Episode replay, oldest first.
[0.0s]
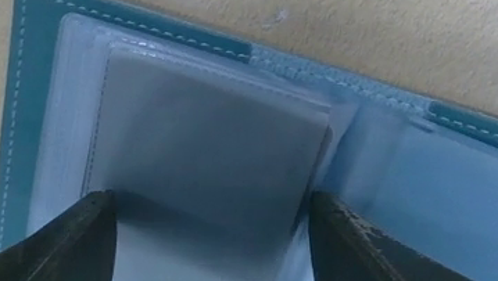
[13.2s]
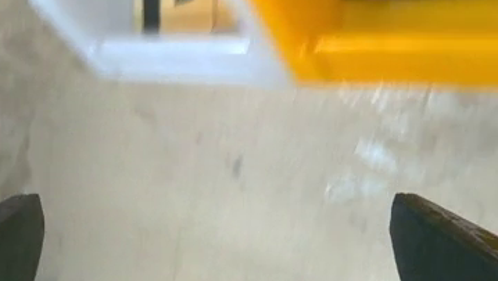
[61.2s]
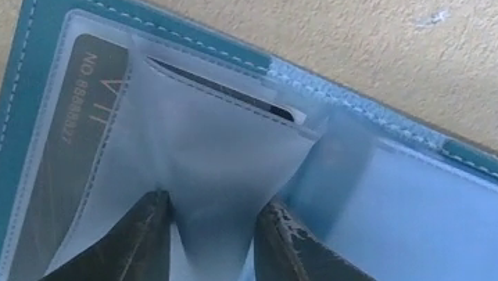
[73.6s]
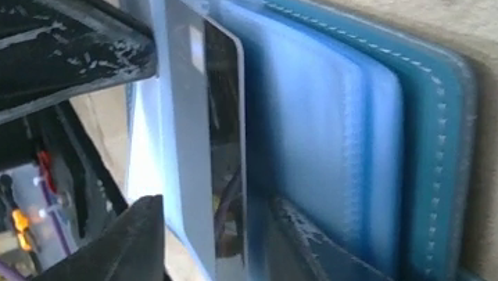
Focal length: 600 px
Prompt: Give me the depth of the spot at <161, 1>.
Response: Its depth is about 7.0 inches.

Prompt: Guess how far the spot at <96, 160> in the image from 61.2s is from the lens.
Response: Roughly 6.1 inches.

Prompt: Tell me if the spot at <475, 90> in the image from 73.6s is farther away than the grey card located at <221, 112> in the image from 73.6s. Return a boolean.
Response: false

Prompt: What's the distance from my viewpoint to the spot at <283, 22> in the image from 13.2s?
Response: About 9.2 inches from the camera.

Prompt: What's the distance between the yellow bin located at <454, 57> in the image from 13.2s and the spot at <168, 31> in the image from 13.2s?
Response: 6.2 inches

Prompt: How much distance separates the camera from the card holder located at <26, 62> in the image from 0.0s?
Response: About 5.8 inches.

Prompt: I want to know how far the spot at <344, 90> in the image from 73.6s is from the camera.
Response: Roughly 4.2 inches.

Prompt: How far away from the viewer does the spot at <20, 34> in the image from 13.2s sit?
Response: Approximately 15.9 inches.

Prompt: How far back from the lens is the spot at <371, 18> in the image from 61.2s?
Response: Looks like 5.2 inches.

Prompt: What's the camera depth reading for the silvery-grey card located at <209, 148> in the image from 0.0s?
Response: Maybe 5.6 inches.

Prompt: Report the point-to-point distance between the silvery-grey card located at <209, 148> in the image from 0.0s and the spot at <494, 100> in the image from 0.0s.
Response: 2.6 inches or so.

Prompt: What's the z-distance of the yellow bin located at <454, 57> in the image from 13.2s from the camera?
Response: The camera is 8.6 inches from the yellow bin located at <454, 57> in the image from 13.2s.

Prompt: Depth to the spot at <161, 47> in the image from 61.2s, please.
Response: Roughly 5.5 inches from the viewpoint.

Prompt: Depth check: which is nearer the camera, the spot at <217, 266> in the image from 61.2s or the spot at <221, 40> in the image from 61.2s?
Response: Looks like the spot at <221, 40> in the image from 61.2s.

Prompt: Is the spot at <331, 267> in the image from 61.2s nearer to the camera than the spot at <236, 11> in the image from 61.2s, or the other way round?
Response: The spot at <331, 267> in the image from 61.2s, by the look of it.

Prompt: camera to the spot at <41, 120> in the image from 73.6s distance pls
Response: About 16.7 inches from the camera.

